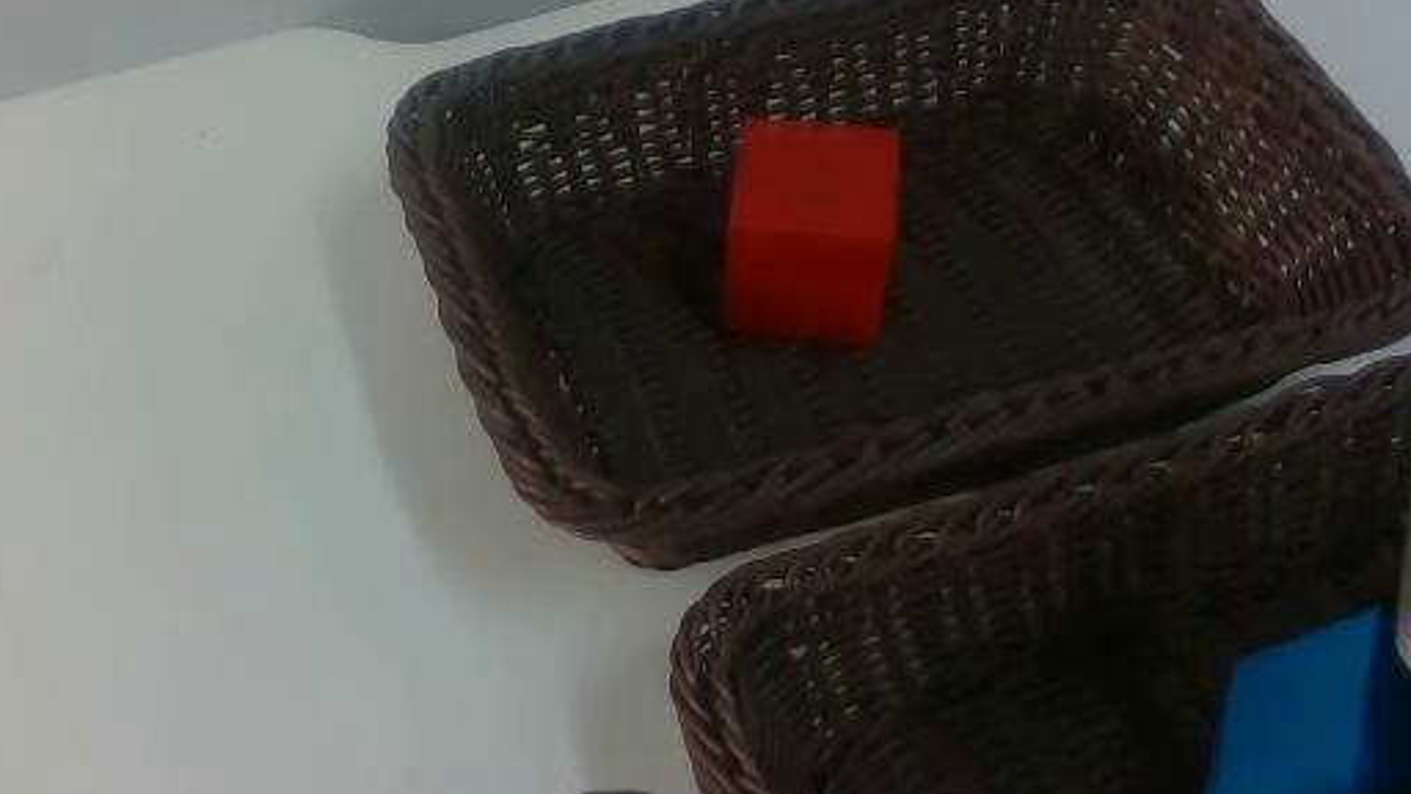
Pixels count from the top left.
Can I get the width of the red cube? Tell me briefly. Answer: 1.9 inches, roughly.
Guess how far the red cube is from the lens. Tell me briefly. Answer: 20.3 inches, roughly.
